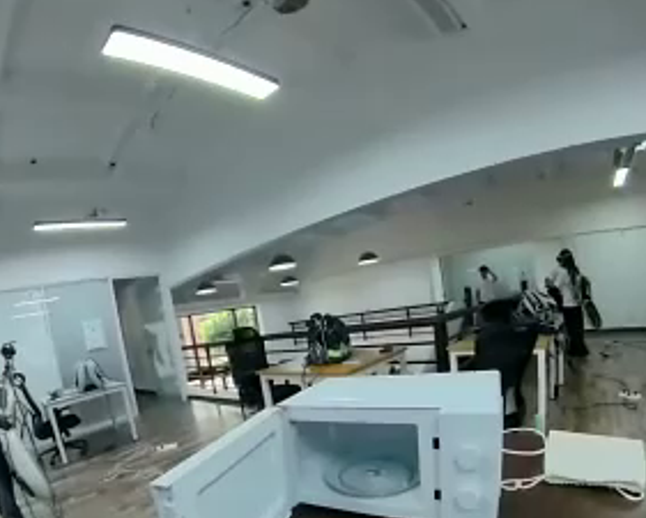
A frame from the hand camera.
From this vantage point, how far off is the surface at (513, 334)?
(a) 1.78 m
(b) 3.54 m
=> (a)
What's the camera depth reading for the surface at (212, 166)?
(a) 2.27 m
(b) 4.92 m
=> (b)
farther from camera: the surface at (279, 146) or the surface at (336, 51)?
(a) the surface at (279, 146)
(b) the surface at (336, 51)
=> (a)
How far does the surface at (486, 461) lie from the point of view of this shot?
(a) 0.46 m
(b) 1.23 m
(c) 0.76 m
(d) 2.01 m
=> (a)
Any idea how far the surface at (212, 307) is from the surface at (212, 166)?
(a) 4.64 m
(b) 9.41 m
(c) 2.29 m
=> (c)
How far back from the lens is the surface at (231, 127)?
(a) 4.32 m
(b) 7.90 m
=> (a)
